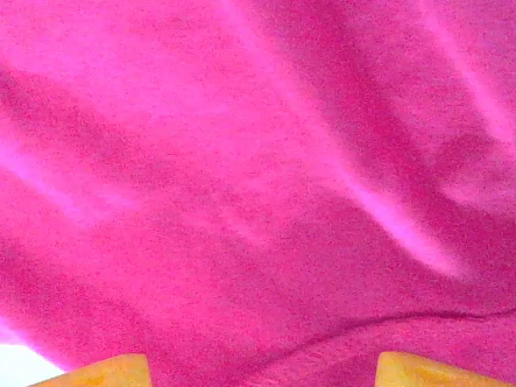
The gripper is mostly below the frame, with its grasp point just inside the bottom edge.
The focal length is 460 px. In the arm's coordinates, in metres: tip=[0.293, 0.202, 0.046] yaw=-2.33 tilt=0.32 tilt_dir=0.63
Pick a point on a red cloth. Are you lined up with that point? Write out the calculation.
Red cloth: at (261, 156)
Going straight down, the gripper lands at: (301, 285)
Offset right in the image: about -0.010 m
Offset up in the image: about 0.036 m
Image right, in the arm's axes = (cos(yaw), sin(yaw)) = (cos(-2.33), sin(-2.33)) = (-0.688, -0.725)
Image up, in the arm's axes = (-sin(yaw), cos(yaw)) = (0.725, -0.688)
Move = offset right * image right + offset up * image up = -0.010 * (-0.688, -0.725) + 0.036 * (0.725, -0.688) = (0.033, -0.018) m
New position = tip + move = (0.293, 0.202) + (0.033, -0.018) = (0.326, 0.184) m
Distance to move = sqrt(0.033^2 + (-0.018)^2) = 0.038 m
Lined up (within 0.02 m)? 0.038 >= 0.02, so no
